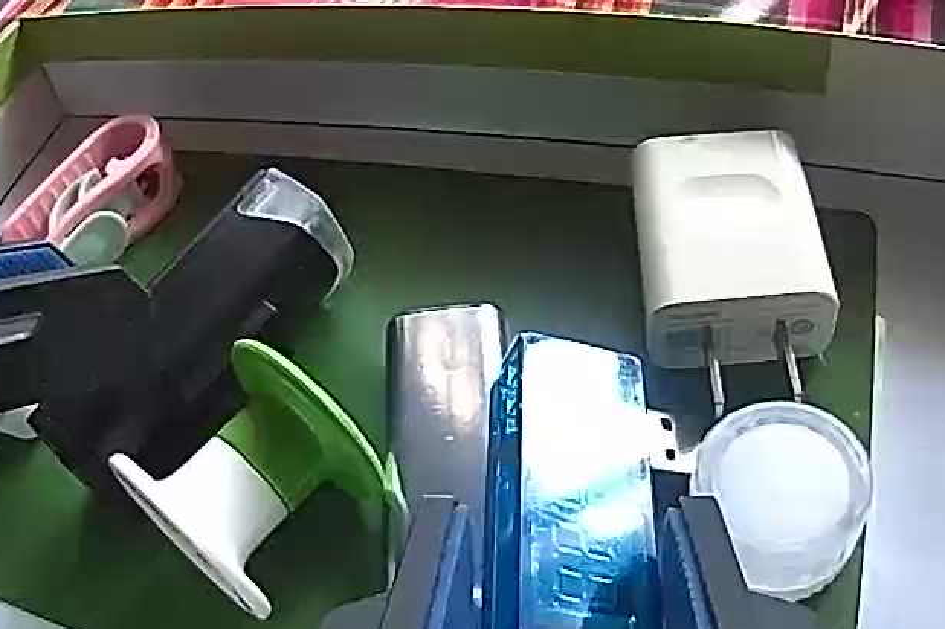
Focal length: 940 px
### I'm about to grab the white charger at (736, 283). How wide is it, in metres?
The white charger at (736, 283) has a width of 0.032 m.

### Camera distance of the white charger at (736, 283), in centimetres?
The z-distance from the camera to the white charger at (736, 283) is 15.2 cm.

